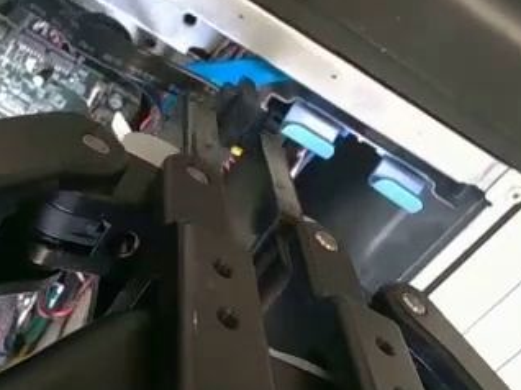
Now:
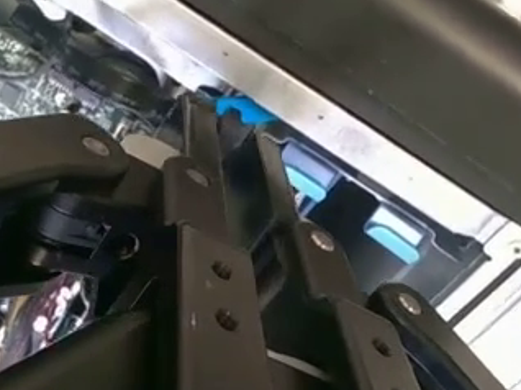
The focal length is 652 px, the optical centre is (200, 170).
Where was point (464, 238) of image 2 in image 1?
[465, 186]
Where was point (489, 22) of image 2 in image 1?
out of view
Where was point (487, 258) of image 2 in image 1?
[488, 204]
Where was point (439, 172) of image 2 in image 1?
[447, 126]
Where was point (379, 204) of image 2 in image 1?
[382, 158]
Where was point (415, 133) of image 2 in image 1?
[425, 89]
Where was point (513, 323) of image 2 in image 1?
[476, 263]
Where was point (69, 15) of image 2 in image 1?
out of view
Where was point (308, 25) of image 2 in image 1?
out of view
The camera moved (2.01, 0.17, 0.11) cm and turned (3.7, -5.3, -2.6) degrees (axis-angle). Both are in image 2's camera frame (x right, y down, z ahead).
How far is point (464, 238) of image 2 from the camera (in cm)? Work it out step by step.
Same point in image 1: (465, 186)
Lens distortion: small
With the camera's turn undone = (465, 186) rotated by (-3.7, 5.3, 2.6) degrees = (538, 244)
Parallax in x = 538 - 464 = 74 px
Pixels from centre = 538 - 200 = 338 px
Depth = (focal length × move right - pixels from centre × move ahead) / parallax = (652 × 2.01 - 338 × 0.11) / 74 = (1310.52 - 37.18) / 74 = 1273.34 / 74 = 17.2 cm
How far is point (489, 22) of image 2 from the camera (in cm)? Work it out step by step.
Same point in image 1: out of view, so can't triangulate
Estimated depth ≈ 14.9 cm
